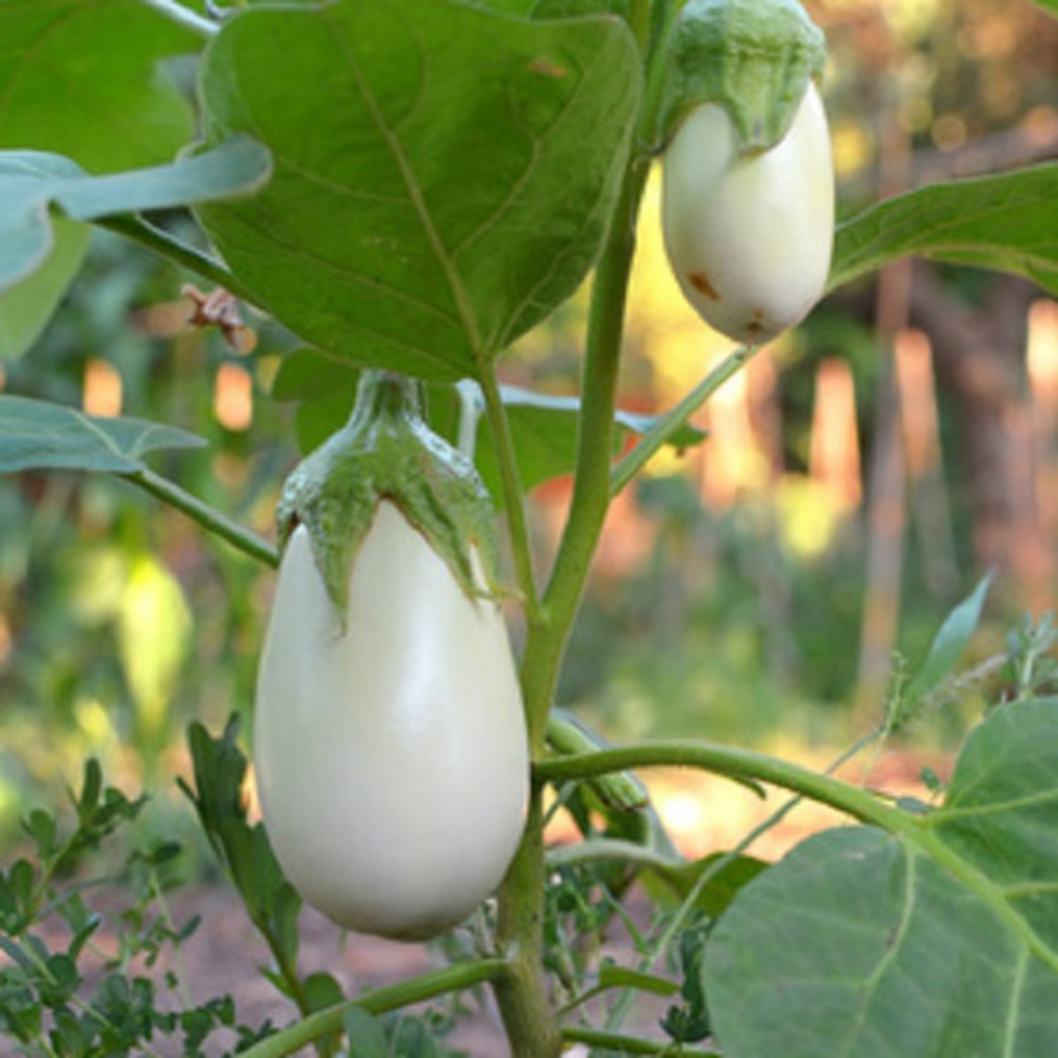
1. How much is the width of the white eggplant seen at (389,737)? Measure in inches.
2.7 inches or so.
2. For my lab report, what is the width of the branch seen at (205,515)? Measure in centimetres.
0.6 centimetres
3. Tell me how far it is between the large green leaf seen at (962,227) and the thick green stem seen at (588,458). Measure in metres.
They're about 0.135 metres apart.
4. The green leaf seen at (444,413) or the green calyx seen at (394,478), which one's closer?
The green calyx is nearer the lens.
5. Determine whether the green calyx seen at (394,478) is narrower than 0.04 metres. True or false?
false
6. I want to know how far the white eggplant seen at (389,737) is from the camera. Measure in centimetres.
62.8 centimetres.
